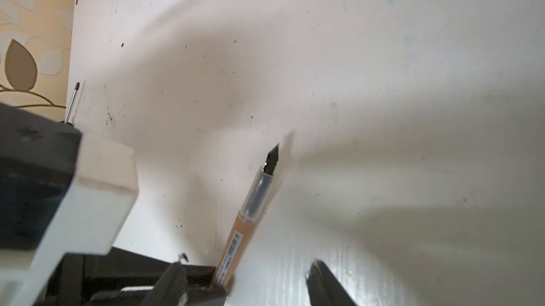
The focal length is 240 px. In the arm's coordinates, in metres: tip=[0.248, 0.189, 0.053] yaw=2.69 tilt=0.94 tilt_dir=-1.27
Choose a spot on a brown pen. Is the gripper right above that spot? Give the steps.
Brown pen: at (256, 200)
Where the gripper would land: (303, 250)
Gap right in the image ≈ -0.022 m
Gap up in the image ≈ 0.024 m
Image right, in the arm's axes = (cos(yaw), sin(yaw)) = (cos(2.69), sin(2.69)) = (-0.900, 0.436)
Image up, in the arm's axes = (-sin(yaw), cos(yaw)) = (-0.436, -0.900)
Move = gap right · image right + gap up · image up = -0.022 · (-0.900, 0.436) + 0.024 · (-0.436, -0.900) = (0.009, -0.031) m
Target = tip + move = (0.248, 0.189) + (0.009, -0.031) = (0.257, 0.158) m
Distance to move = √(0.009² + (-0.031)²) = 0.032 m
Lined up (within 0.02 m)? 0.032 ≥ 0.02, so no
